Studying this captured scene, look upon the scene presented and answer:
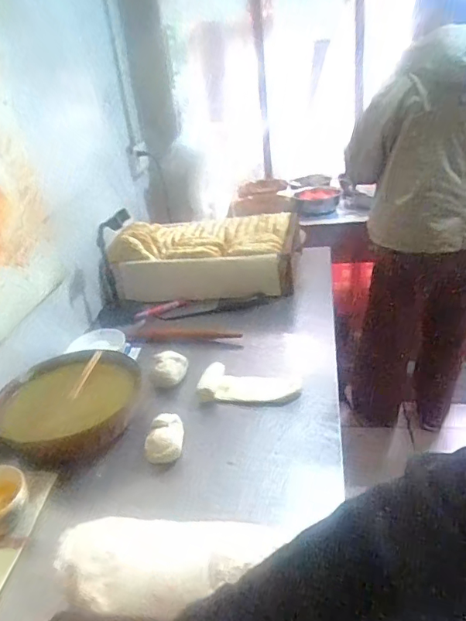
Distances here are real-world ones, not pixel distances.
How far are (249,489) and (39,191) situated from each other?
758 mm

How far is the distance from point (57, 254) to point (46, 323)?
0.172 meters

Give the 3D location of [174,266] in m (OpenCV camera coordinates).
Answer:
(-0.157, -0.118, 1.315)

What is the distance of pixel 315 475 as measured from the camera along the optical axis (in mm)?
727

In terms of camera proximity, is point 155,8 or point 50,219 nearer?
point 50,219

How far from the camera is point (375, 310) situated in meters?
2.357

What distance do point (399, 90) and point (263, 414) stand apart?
49.93 inches

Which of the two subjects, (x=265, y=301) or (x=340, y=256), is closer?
(x=265, y=301)

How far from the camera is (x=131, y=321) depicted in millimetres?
1254

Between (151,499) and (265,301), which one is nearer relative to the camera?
(151,499)

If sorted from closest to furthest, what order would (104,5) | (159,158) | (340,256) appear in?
(104,5)
(159,158)
(340,256)

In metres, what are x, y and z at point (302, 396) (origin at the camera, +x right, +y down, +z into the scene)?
(0.128, 0.159, 0.906)

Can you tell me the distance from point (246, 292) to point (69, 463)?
2.490 ft

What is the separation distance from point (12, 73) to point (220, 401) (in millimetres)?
1172

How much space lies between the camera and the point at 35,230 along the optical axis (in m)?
1.024

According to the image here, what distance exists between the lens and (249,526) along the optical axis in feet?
2.118

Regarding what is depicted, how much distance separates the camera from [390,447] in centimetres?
210.6

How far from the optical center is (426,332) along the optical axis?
2.526 m

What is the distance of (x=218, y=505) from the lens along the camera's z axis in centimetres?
72.9

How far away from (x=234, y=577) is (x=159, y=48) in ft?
5.420

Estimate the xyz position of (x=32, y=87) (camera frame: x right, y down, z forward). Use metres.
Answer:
(-0.596, -0.664, 1.454)

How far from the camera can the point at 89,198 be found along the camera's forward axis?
1783 mm

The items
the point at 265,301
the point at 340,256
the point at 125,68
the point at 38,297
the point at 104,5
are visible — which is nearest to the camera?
the point at 38,297
